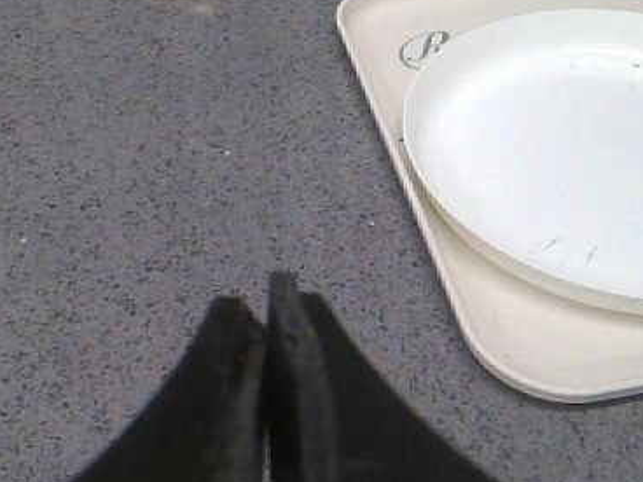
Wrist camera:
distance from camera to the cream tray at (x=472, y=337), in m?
Around 0.312 m.

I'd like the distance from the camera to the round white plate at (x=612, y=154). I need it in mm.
Around 387 mm.

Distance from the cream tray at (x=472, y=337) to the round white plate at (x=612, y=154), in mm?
Around 128 mm.

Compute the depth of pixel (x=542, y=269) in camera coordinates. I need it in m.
Around 0.330 m.

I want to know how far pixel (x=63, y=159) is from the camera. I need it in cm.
Around 39.3 cm.

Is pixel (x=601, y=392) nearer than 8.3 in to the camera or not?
No.

